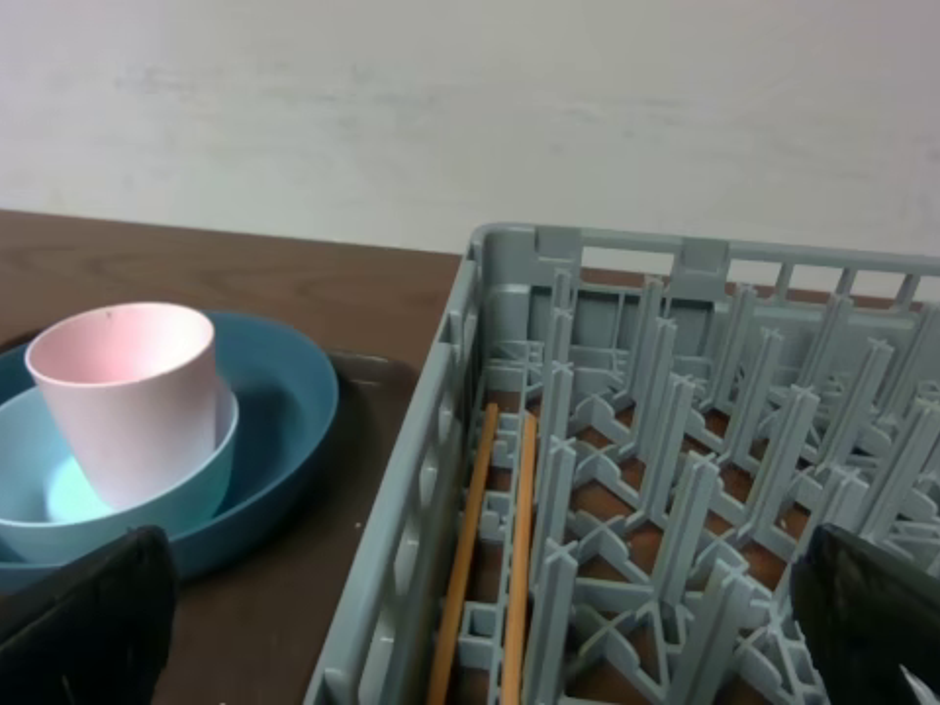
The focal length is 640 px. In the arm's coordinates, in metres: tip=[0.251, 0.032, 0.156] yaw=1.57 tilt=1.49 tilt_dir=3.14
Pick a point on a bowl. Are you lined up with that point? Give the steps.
Bowl: at (22, 488)
Going straight down, the gripper lands: below the picture
Offset right in the picture ≈ -0.209 m
Offset up in the picture ≈ 0.156 m
Picture right, in the arm's axes = (cos(yaw), sin(yaw)) = (cos(1.57), sin(1.57)) = (0.001, 1.000)
Picture up, in the arm's axes = (-sin(yaw), cos(yaw)) = (-1.000, 0.001)
Move = offset right · picture right + offset up · picture up = -0.209 · (0.001, 1.000) + 0.156 · (-1.000, 0.001) = (-0.156, -0.209) m
New position = tip + move = (0.251, 0.032) + (-0.156, -0.209) = (0.095, -0.177) m
Distance to move = √((-0.156)² + (-0.209)²) = 0.261 m
Lined up (within 0.02 m)? 0.261 ≥ 0.02, so no
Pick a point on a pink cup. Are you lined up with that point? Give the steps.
Pink cup: at (122, 361)
Going straight down, the gripper lands: below the picture
Offset right in the picture ≈ -0.173 m
Offset up in the picture ≈ 0.200 m
Picture right, in the arm's axes = (cos(yaw), sin(yaw)) = (cos(1.57), sin(1.57)) = (0.001, 1.000)
Picture up, in the arm's axes = (-sin(yaw), cos(yaw)) = (-1.000, 0.001)
Move = offset right · picture right + offset up · picture up = -0.173 · (0.001, 1.000) + 0.200 · (-1.000, 0.001) = (-0.200, -0.173) m
New position = tip + move = (0.251, 0.032) + (-0.200, -0.173) = (0.051, -0.141) m
Distance to move = √((-0.200)² + (-0.173)²) = 0.264 m
Lined up (within 0.02 m)? 0.264 ≥ 0.02, so no
